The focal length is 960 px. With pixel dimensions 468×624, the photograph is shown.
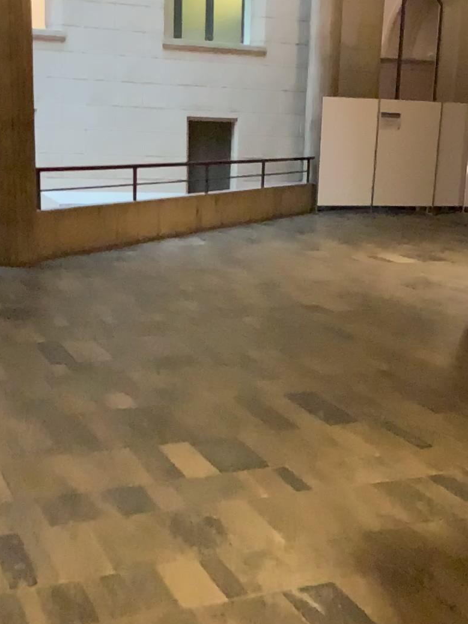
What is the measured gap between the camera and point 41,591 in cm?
306

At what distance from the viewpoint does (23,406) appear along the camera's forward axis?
4.97 metres

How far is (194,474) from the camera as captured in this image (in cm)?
416

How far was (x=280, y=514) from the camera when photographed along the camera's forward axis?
375 cm

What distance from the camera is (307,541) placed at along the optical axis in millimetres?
3506
